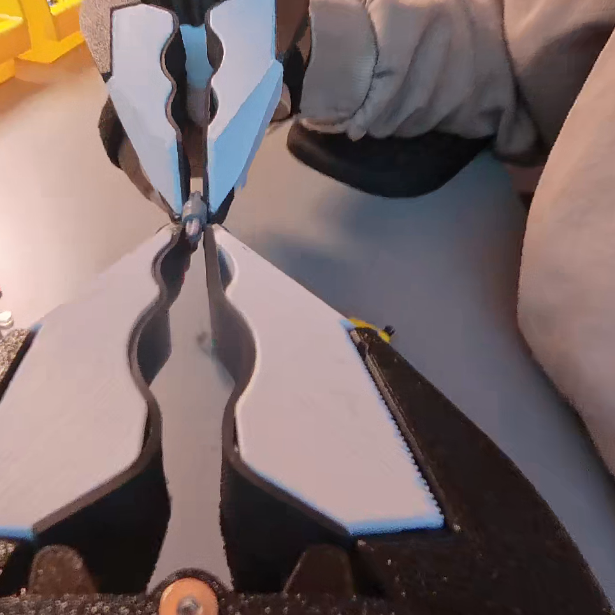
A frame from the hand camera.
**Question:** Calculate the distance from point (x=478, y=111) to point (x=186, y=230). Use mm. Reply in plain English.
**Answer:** Just about 326 millimetres.

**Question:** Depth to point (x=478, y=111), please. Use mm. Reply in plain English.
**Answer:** 399 millimetres from the camera.

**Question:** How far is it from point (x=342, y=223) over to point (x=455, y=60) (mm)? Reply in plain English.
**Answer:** About 131 millimetres.

